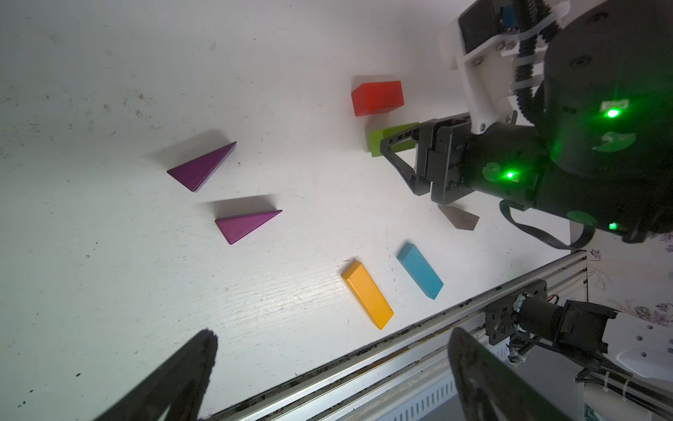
For the TCP to aim directly at the green brick, the required in-plane correction is 54 mm to the right and 27 mm up.
From the lens, the green brick is about 300 mm away.
